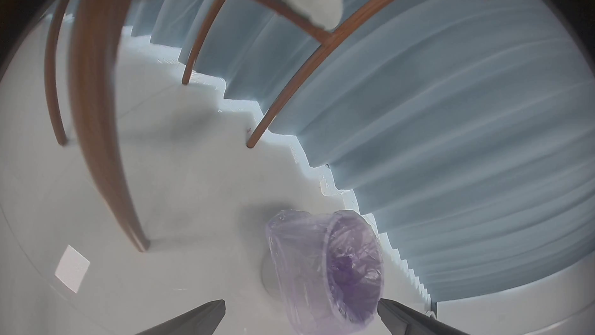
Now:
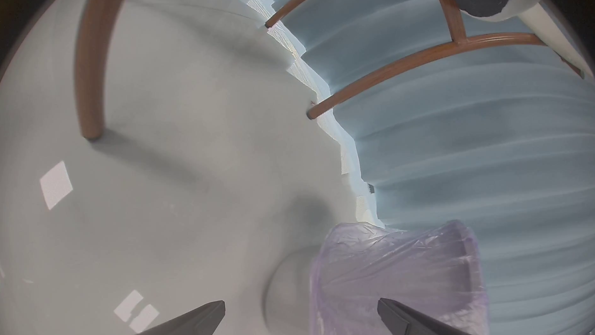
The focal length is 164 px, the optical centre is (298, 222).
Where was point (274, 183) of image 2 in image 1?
[243, 213]
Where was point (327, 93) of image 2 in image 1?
[259, 112]
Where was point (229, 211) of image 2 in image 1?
[225, 243]
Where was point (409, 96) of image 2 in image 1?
[319, 91]
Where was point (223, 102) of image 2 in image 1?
[191, 184]
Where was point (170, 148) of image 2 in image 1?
[183, 229]
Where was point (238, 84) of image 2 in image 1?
[192, 163]
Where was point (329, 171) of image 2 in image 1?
[280, 178]
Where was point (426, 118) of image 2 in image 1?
[345, 97]
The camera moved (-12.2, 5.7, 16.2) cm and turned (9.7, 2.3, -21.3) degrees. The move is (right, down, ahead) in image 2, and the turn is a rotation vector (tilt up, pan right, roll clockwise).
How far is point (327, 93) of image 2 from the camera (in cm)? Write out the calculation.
Match in image 1: (259, 112)
Lens distortion: too large to triangulate
Estimated depth: about 45.5 cm
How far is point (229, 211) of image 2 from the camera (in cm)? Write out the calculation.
Match in image 1: (225, 243)
Lens distortion: small
Corrected for the turn = (225, 243) rotated by (-9.7, -2.3, 21.3) degrees = (207, 241)
Parallax in y = 241 - 211 = 30 px
Pixels from centre = 241 - 222 = 19 px
Depth = (focal length * move down - pixels from centre * move ahead) / parallax = (164 * 5.7 - 19 * 16.2) / 30 = (934.8 - 307.8) / 30 = 627 / 30 = 20.9 cm
